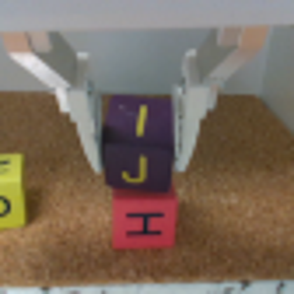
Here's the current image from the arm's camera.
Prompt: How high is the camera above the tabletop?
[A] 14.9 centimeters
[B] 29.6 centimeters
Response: [A] 14.9 centimeters

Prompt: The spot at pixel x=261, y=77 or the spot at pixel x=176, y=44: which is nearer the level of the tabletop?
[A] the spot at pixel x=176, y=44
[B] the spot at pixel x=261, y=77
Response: [B] the spot at pixel x=261, y=77

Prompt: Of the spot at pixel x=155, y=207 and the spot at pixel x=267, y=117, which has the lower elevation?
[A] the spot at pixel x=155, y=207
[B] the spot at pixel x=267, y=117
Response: [B] the spot at pixel x=267, y=117

